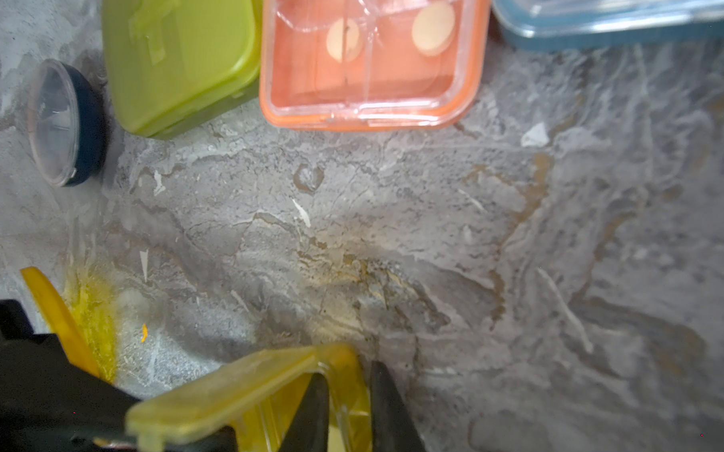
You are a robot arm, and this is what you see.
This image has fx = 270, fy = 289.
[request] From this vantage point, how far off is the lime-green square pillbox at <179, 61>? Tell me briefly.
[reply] Maybe 105 mm.
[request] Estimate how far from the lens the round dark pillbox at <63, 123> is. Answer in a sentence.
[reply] It's about 167 mm away.
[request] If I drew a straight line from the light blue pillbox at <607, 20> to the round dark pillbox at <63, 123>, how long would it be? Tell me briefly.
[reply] Best guess: 269 mm.
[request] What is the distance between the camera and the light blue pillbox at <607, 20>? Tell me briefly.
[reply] Maybe 54 mm.
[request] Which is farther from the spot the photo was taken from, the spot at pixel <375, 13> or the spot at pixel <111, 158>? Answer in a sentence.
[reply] The spot at pixel <111, 158> is further away.
